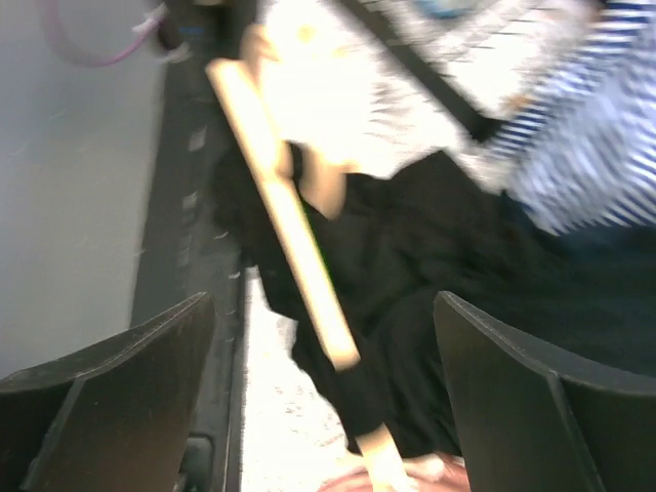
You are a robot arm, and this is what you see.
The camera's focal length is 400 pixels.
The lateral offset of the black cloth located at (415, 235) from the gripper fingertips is 9.8 centimetres right.
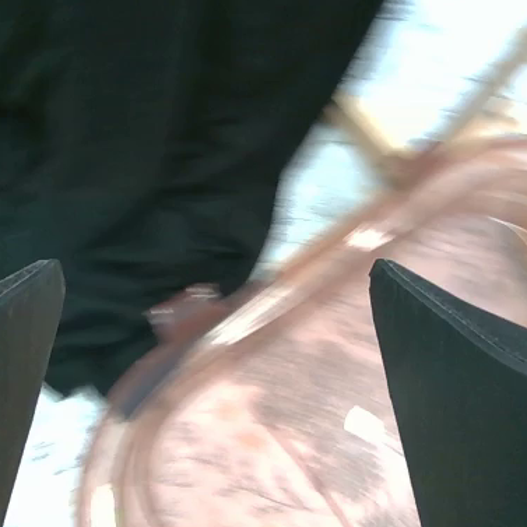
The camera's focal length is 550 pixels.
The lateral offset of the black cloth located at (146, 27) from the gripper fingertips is 3.5 centimetres left.
